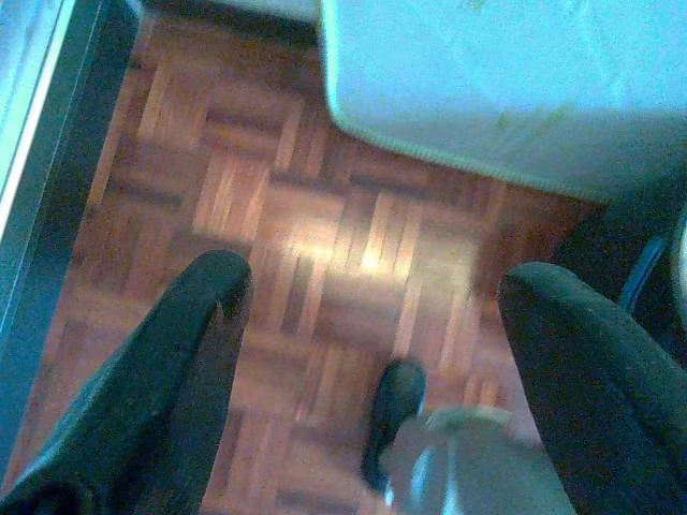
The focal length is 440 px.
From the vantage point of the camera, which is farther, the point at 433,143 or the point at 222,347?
the point at 433,143

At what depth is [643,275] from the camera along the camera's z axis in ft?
1.364

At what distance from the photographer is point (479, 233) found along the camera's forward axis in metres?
0.669

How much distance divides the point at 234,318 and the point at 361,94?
49.7 cm

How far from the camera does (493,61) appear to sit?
413mm

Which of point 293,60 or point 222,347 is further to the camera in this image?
point 293,60

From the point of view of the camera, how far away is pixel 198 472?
73 mm

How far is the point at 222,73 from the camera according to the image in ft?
2.241

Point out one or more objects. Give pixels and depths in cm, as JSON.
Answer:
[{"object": "reddish-brown parquet wood floor", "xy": [310, 247], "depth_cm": 65.8}]

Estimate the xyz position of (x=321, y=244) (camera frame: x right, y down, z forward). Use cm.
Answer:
(-3.8, -1.8, 65.9)

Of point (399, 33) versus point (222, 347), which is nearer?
point (222, 347)

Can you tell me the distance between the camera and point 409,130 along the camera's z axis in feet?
1.957

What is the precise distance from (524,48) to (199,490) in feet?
1.396

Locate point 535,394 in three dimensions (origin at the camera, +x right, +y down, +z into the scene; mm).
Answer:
(38, 28, 88)

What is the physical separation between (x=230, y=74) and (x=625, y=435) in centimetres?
73.0

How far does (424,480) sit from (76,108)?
640 millimetres

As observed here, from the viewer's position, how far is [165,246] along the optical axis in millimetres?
650

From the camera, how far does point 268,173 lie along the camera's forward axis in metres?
0.668
